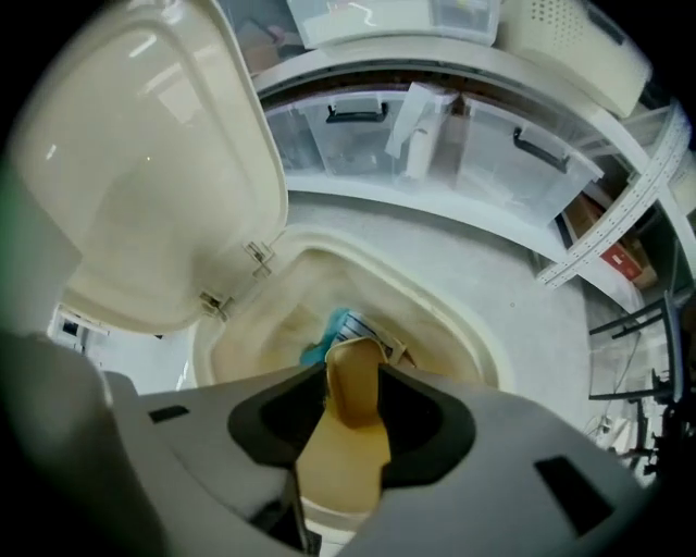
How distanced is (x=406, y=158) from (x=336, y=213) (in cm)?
42.7

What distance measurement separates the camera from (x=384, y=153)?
1.389 ft

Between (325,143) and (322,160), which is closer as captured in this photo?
(325,143)

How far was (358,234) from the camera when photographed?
2.226ft

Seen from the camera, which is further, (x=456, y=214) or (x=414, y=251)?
(x=414, y=251)

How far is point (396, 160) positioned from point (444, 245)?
361mm

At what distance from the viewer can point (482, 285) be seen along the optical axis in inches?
19.64

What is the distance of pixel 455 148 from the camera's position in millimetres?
342

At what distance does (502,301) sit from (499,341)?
5.62 inches

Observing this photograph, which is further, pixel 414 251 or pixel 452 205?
pixel 414 251

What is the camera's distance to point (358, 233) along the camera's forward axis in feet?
2.235

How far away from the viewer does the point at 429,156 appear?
35.3 centimetres

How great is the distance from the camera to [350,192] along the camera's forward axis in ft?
1.911

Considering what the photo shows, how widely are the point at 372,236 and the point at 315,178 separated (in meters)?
0.343

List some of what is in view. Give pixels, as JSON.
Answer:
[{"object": "tan container", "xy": [353, 358]}, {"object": "blue wrapper", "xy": [332, 330]}]

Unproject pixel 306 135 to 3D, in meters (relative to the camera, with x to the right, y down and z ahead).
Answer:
(-0.157, -0.503, 0.450)

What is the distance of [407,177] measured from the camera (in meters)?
0.443

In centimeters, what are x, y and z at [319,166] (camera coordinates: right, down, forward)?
(-13.2, -46.6, 59.1)
